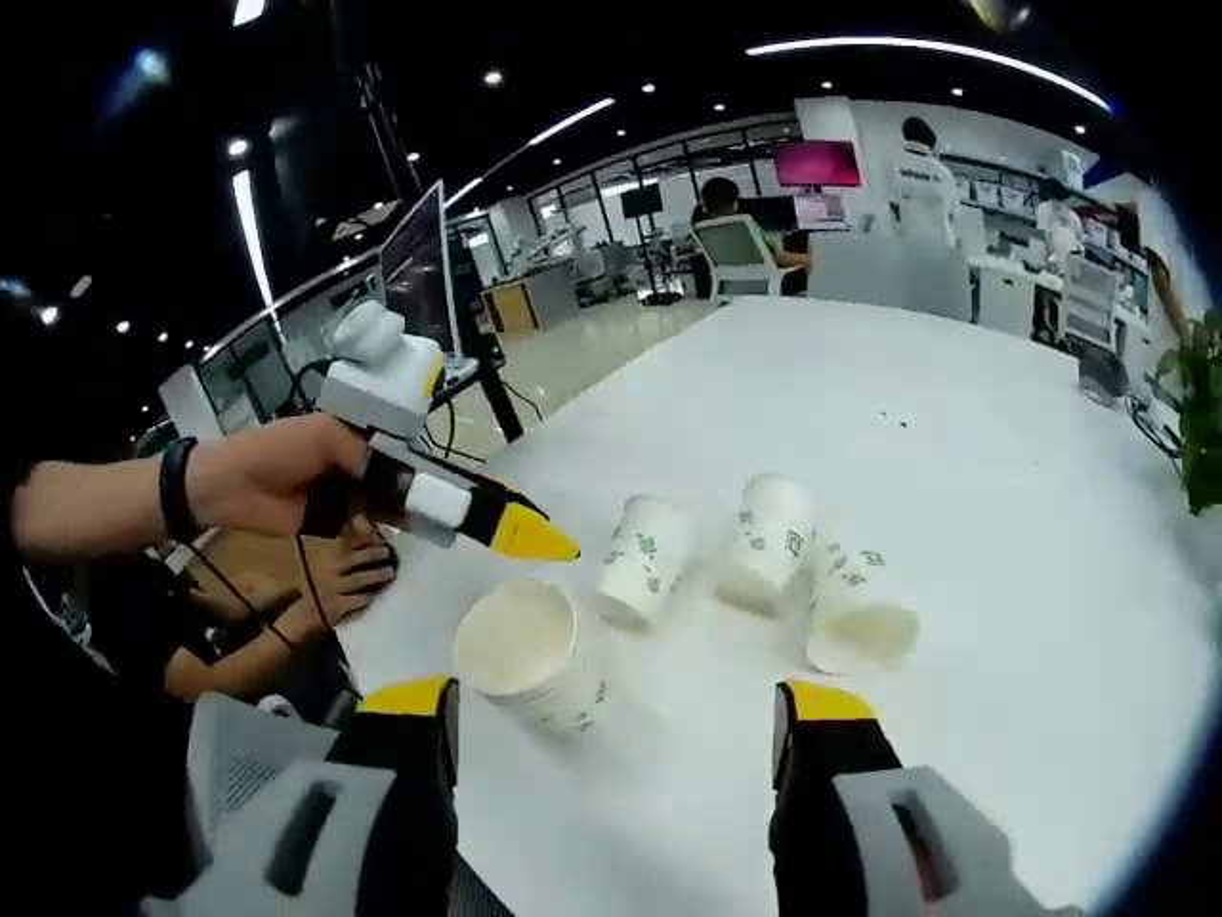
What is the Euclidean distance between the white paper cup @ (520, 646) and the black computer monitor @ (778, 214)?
462.3 centimeters
